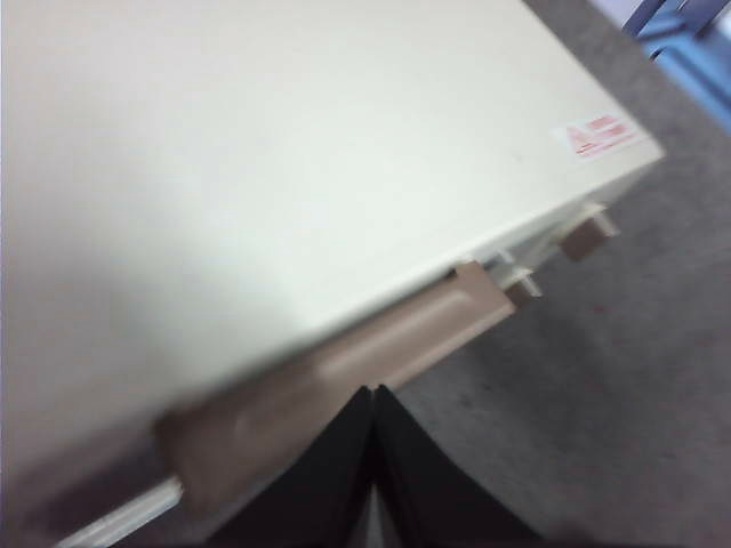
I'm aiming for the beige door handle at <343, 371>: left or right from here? Left
